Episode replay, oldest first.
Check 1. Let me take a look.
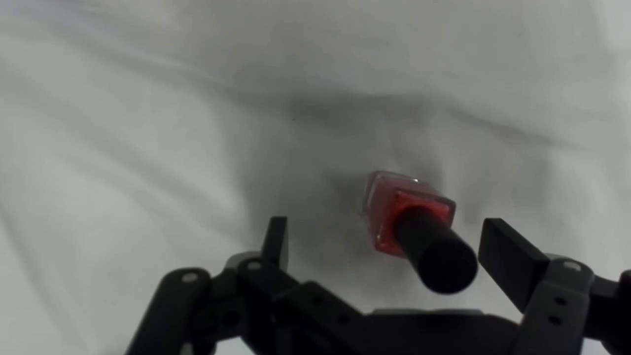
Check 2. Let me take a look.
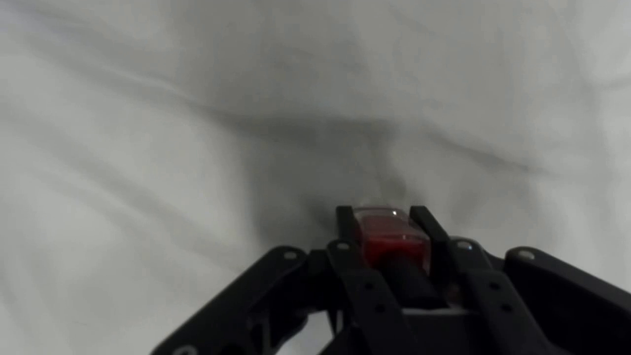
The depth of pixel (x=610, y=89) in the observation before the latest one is 169 mm.
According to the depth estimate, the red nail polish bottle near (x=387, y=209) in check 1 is 144 mm from the camera.
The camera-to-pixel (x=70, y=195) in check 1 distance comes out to 184 mm.
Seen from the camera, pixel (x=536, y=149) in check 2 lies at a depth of 176 mm.
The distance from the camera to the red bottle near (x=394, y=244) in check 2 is 141 mm.
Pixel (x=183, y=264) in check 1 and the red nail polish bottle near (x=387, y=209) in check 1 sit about 114 mm from each other.
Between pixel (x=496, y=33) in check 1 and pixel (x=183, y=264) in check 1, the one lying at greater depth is pixel (x=183, y=264) in check 1.
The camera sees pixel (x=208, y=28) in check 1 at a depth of 166 mm.
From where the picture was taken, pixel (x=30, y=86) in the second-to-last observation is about 172 mm away.
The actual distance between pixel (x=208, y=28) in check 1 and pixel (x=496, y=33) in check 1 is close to 131 mm.
